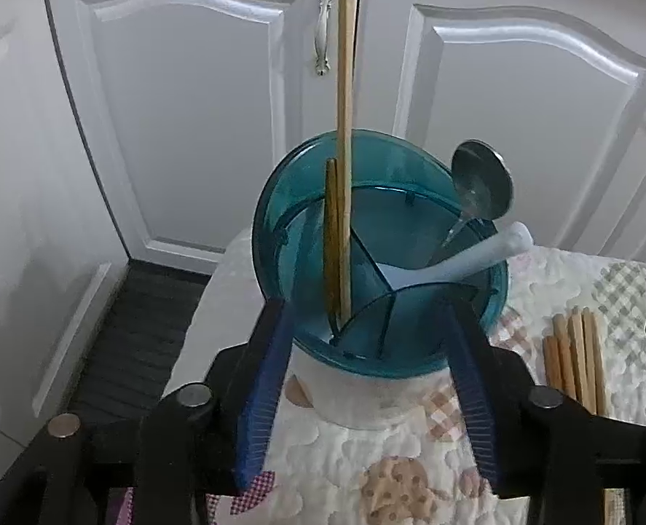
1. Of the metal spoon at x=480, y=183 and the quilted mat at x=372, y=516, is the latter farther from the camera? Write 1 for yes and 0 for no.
1
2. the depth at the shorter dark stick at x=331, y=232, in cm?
about 23.5 cm
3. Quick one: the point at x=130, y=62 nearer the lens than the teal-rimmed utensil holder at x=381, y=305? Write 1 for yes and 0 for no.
0
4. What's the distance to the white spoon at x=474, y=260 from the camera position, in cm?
about 20.5 cm
